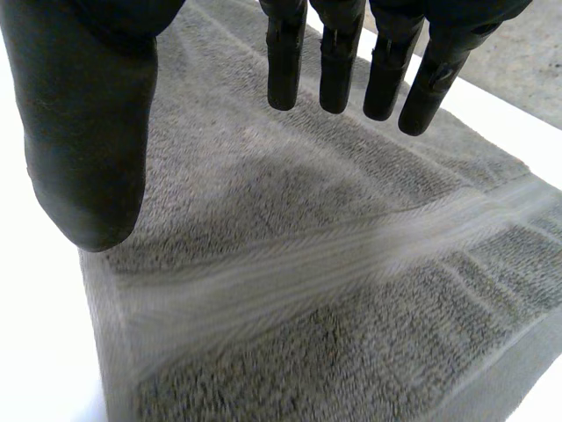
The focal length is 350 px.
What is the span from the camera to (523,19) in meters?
0.553

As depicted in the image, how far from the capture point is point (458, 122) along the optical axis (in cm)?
36.6

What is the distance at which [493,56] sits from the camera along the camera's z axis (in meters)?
0.595

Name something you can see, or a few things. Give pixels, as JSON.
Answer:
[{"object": "banded cloth", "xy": [306, 290]}]
